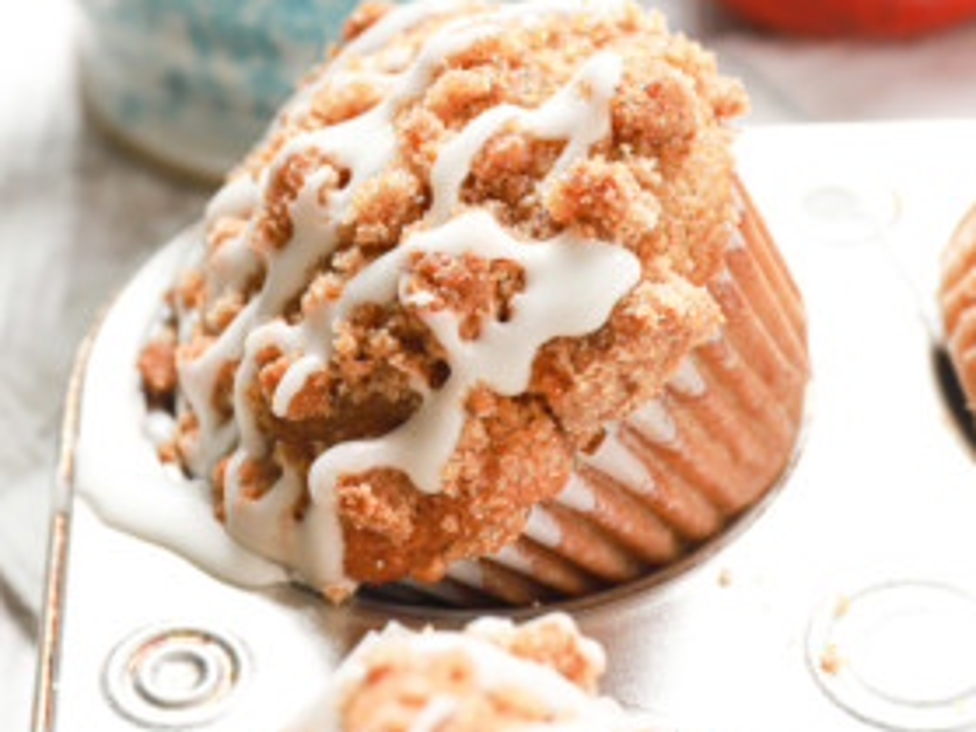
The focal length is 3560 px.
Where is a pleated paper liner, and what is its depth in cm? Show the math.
Location: (666, 453)
Endpoints: (519, 604), (802, 306)
Apparent size = √((802 - 519)² + (604 - 306)²) = 411 px
True size ≈ 4.8 cm
Distance = focal length · true size / apparent size = 3560 · 4.8 / 411 = 41.6 cm
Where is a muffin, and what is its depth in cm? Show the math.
Location: (484, 306)
Endpoints: (190, 474), (729, 173)
Apparent size = √((729 - 190)² + (474 - 173)²) = 617 px
True size ≈ 6.9 cm
Distance = focal length · true size / apparent size = 3560 · 6.9 / 617 = 39.8 cm
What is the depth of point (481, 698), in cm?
35.2
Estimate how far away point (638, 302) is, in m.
0.390
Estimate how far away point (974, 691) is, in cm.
40.2
